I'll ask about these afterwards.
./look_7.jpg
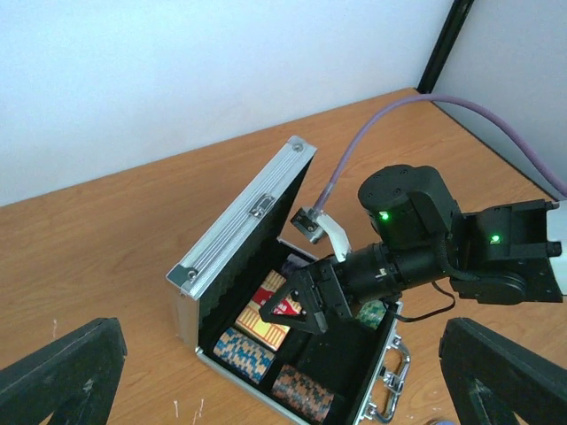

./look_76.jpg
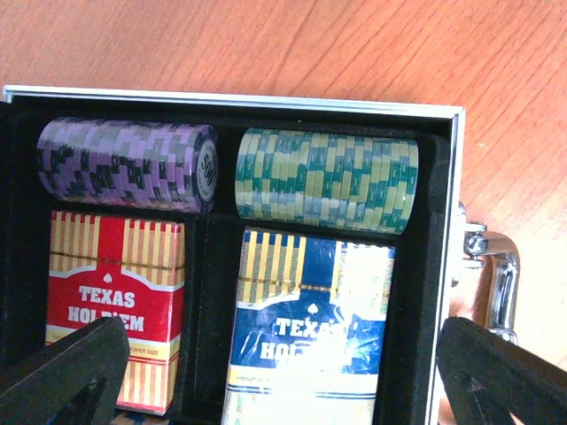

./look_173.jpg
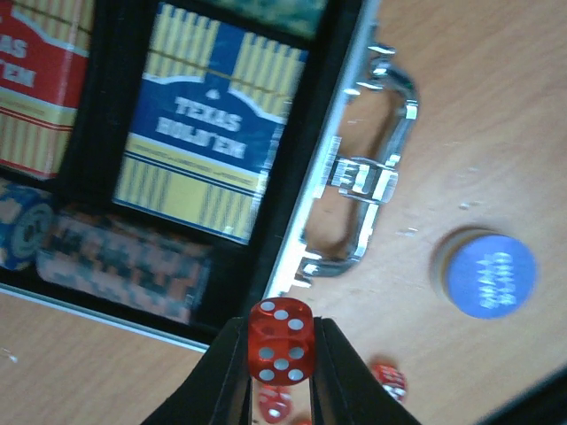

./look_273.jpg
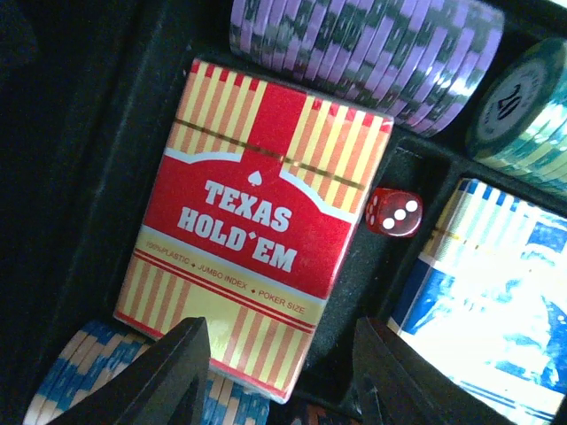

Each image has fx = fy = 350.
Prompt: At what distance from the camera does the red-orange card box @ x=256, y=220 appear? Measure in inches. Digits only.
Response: 4.4

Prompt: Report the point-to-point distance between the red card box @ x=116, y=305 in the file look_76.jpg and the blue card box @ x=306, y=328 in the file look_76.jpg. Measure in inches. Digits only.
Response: 3.5

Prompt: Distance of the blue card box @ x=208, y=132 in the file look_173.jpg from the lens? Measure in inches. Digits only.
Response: 6.1

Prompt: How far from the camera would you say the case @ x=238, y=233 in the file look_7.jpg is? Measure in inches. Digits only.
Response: 11.6

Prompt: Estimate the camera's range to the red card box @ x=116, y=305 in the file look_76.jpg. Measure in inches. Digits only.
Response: 6.4

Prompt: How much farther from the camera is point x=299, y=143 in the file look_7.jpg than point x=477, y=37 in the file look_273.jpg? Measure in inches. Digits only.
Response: 10.9

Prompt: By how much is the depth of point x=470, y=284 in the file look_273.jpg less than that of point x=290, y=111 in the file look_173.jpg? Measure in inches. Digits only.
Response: 1.3

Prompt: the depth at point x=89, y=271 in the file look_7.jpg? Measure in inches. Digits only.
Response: 20.6

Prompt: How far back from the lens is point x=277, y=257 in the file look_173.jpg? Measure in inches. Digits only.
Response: 6.1

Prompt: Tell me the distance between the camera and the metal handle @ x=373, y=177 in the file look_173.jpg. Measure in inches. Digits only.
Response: 6.5

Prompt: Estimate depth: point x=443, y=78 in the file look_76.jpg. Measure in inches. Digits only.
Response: 6.5

